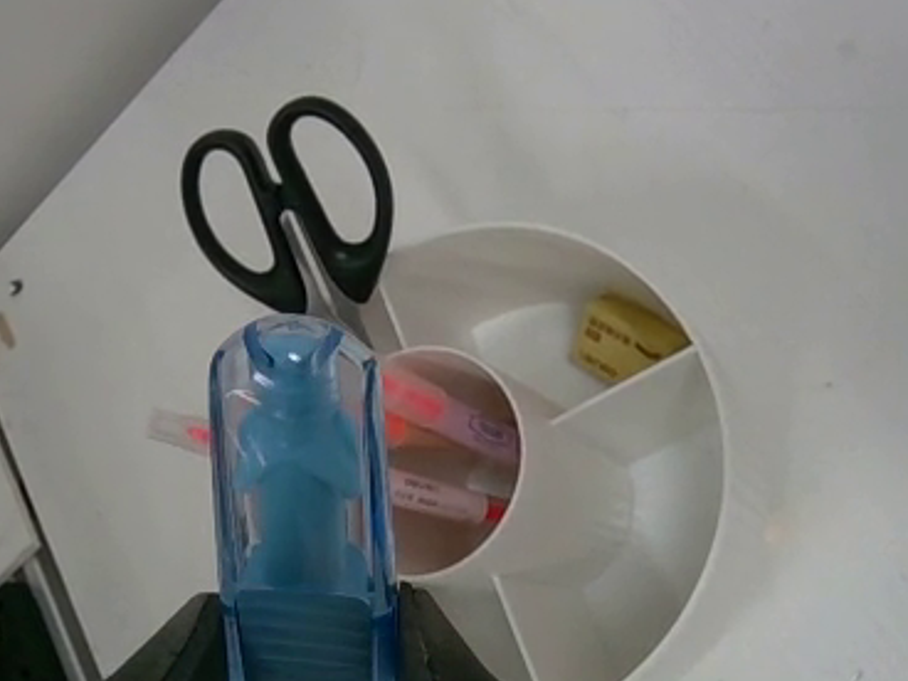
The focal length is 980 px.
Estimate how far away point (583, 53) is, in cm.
37.7
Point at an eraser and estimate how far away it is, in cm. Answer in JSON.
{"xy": [632, 334], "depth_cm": 30.0}
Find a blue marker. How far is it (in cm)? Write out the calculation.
Pixel: (302, 507)
Edges: (217, 566), (394, 554)
Size in pixels = √((394 - 217)² + (566 - 554)²) = 177 px
True size ≈ 2.4 cm
Distance from the camera = focal length · true size / size in pixels = 980 · 2.4 / 177 = 13.3 cm
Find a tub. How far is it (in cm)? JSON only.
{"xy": [679, 553], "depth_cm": 31.6}
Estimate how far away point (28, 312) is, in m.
0.529
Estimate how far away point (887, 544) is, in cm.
30.0
